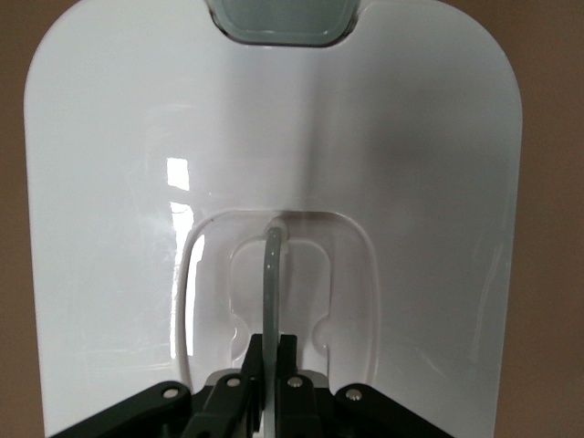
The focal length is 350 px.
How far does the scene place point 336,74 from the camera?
174mm

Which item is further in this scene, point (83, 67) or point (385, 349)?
point (385, 349)

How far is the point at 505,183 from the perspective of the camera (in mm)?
194

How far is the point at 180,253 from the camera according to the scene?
7.69 inches

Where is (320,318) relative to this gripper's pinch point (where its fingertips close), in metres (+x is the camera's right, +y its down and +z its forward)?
(0.025, -0.008, 0.037)

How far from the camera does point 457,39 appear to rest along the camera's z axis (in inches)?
6.99

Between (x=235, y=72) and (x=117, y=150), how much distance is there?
0.237 ft

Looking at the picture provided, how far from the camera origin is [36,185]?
0.176 metres

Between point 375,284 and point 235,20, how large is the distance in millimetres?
154

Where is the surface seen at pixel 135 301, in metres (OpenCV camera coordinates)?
(-0.088, 0.043, 0.194)

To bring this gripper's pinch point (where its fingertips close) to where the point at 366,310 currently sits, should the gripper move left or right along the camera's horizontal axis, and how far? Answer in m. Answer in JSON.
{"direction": "right", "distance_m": 0.051}

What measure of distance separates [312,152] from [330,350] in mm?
112

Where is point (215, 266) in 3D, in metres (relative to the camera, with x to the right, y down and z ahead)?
(-0.044, 0.025, 0.197)

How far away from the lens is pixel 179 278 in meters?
0.197

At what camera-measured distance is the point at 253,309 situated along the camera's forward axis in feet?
0.652

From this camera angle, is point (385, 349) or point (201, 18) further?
point (385, 349)

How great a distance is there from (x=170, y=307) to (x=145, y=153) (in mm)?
85

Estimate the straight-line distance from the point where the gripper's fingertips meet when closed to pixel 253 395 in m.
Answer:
0.043

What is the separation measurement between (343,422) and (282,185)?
4.65 inches

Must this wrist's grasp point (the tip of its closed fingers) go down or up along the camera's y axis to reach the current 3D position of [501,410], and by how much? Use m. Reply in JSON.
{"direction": "down", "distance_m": 0.061}

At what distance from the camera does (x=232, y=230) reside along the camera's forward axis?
0.195 metres

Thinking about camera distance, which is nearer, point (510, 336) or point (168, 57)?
point (168, 57)

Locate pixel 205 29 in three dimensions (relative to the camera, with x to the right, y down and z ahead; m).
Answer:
(-0.043, -0.093, 0.169)

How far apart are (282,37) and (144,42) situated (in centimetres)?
6.6

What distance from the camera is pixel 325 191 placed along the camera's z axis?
19.2 cm
